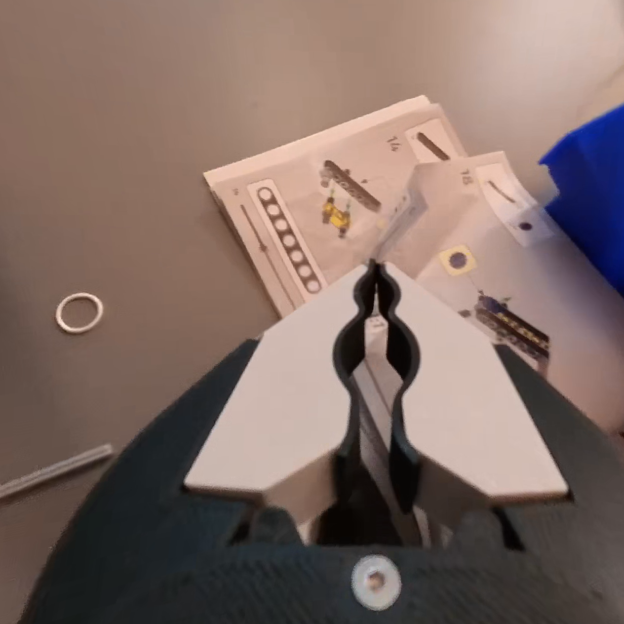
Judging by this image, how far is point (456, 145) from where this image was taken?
0.206m

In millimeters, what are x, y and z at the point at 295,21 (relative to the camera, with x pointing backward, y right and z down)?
(-222, -7, -159)

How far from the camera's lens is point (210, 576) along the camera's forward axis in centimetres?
5.4

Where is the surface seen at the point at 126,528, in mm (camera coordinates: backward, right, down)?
(-65, -26, 31)

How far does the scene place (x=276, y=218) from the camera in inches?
7.46

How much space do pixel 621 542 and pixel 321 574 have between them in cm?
4.2

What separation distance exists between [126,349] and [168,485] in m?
0.123

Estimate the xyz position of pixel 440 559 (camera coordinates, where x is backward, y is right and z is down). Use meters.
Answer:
(-0.051, 0.017, 0.031)

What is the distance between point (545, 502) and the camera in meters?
0.059

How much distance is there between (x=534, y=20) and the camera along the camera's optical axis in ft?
0.764

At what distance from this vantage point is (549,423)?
70mm

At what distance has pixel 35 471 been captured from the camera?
17.1cm

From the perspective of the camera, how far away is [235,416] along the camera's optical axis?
0.080m

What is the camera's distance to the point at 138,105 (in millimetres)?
206
